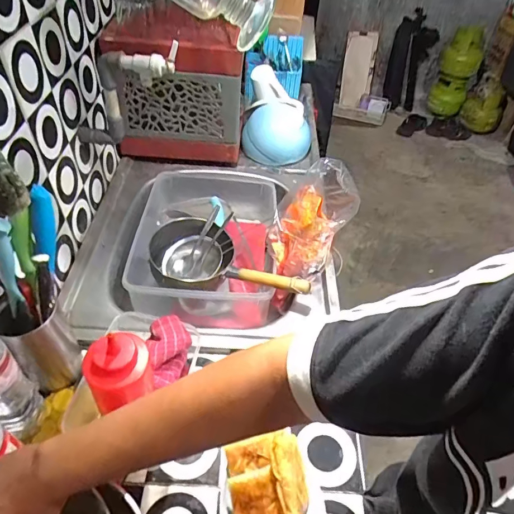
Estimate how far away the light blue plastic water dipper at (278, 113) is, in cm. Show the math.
Opposite edges: (267, 64), (267, 166)
Physical size ≈ 25.7 cm
Apparent size = 166 − 64 = 102 px
Focal length ≈ 420 px
Distance from the camera = focal length × physical size / apparent size = 420 × 25.7 / 102 = 105.8 cm
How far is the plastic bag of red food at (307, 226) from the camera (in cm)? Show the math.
Opposite edges: (349, 172), (272, 304)
Physical size ≈ 29.6 cm
Apparent size = √((349 − 272)² + (304 − 172)²) = 153 px
Distance from the camera = focal length × physical size / apparent size = 420 × 29.6 / 153 = 81.3 cm
